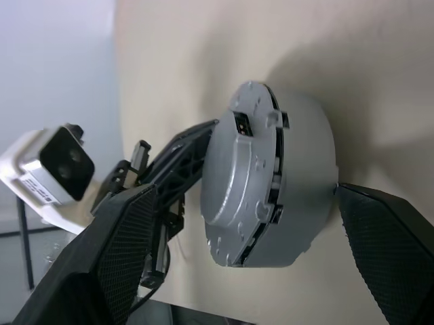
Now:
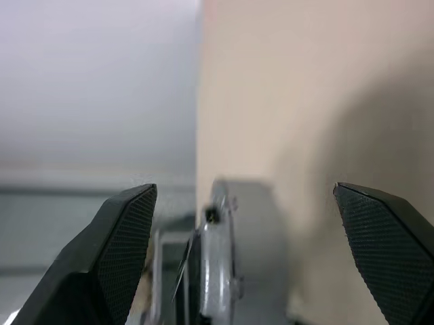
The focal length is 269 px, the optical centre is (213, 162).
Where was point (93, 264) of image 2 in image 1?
on the gripper
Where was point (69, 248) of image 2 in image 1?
on the gripper
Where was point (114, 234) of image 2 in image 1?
on the gripper
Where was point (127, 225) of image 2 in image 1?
on the gripper
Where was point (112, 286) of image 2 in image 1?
on the gripper
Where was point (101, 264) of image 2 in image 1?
on the gripper
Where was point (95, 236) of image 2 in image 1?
on the gripper
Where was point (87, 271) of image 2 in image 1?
on the gripper
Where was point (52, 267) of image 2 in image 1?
on the gripper
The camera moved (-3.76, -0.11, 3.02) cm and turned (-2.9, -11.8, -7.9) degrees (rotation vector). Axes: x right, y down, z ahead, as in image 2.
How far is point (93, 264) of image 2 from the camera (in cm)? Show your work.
Match in image 1: it moves with the camera, so can't triangulate
Depth by eye ≈ 5.7 cm
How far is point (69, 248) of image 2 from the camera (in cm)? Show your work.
Match in image 1: it moves with the camera, so can't triangulate
Depth by eye ≈ 6.2 cm
